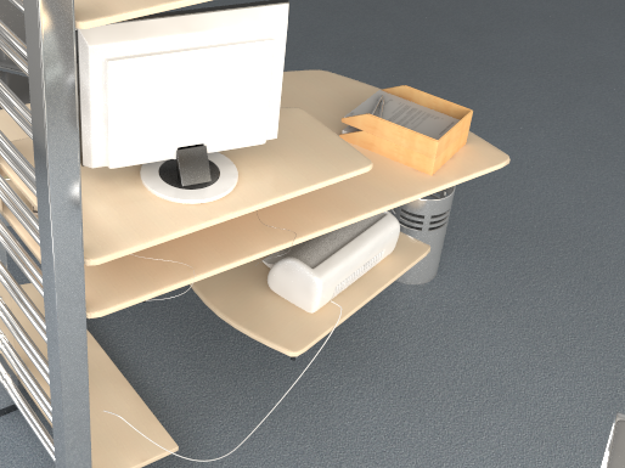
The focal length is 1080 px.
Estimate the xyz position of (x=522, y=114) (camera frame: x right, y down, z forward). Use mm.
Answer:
(939, -535, 4922)

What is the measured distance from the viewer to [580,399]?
137 inches

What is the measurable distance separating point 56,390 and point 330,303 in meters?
0.99

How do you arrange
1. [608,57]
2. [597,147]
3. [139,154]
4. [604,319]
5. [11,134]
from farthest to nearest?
[608,57], [597,147], [604,319], [11,134], [139,154]

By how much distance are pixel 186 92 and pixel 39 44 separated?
0.57 metres

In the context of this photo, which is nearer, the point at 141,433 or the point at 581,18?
the point at 141,433

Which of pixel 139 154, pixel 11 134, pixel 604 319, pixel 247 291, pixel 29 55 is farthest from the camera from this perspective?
pixel 604 319

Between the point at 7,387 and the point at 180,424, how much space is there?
1.71 feet

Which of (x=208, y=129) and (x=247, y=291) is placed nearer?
(x=208, y=129)

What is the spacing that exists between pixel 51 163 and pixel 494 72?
11.2 feet

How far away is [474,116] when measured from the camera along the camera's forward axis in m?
4.87

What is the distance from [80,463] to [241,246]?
27.6 inches

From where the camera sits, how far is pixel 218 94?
8.50ft

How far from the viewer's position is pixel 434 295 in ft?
12.5

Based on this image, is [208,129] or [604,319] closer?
[208,129]

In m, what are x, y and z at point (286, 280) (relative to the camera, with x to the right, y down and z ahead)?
(-0.08, 0.14, 3.24)

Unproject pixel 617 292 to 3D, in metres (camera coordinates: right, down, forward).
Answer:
(1.09, 0.21, 3.94)

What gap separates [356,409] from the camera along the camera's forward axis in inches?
132

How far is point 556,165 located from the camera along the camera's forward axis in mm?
4599

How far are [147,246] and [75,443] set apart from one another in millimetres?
596

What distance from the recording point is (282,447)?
3.18 m

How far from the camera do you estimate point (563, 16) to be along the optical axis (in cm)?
581

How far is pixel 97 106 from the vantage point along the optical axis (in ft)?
8.16
